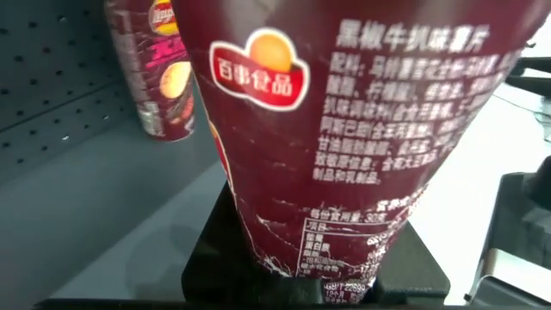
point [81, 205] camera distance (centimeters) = 28.1
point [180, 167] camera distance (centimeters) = 34.0
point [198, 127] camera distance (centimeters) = 39.8
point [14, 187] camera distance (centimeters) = 28.2
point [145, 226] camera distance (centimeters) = 27.9
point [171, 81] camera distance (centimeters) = 28.5
